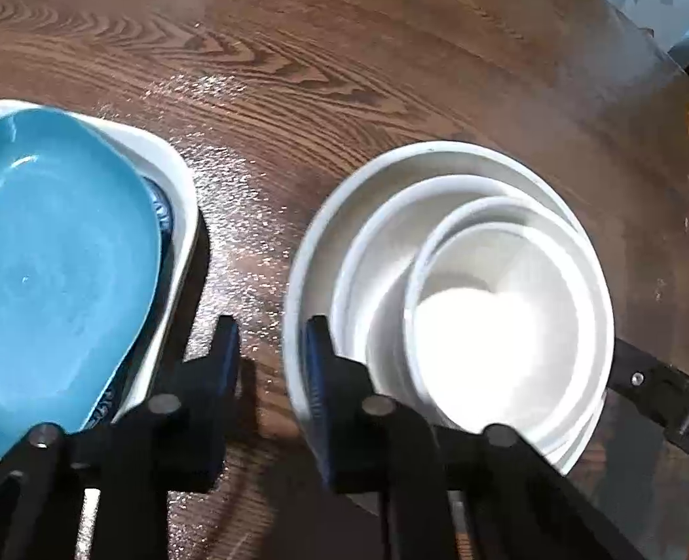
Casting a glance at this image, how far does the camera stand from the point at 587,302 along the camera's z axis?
0.439ft

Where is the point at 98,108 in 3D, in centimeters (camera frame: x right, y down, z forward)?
(-12.2, -8.5, 16.1)

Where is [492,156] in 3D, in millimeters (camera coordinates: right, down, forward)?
(57, -44, 139)

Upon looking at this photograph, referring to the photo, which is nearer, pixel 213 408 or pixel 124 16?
pixel 213 408

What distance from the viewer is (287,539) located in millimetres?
144

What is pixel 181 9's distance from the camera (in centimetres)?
18.7

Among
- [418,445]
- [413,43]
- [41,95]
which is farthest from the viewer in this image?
[413,43]

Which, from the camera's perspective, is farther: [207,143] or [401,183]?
[207,143]

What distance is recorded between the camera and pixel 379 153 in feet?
0.648

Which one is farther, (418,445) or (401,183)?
(401,183)

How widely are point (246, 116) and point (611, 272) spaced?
0.249 m

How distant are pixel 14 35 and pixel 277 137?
0.194m

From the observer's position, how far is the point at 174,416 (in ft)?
0.245

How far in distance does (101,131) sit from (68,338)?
85mm

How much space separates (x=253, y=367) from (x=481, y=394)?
8.9cm

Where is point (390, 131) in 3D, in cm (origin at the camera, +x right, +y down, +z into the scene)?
(2.6, -7.7, 20.3)

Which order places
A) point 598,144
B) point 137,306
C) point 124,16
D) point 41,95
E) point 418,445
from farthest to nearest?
point 598,144 > point 124,16 > point 41,95 > point 137,306 > point 418,445

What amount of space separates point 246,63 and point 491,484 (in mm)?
214

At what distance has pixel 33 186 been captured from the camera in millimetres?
129

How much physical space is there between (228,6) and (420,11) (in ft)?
0.451

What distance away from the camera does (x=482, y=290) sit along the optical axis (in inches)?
5.76

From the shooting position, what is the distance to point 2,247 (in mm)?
121

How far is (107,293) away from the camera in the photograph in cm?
13.0
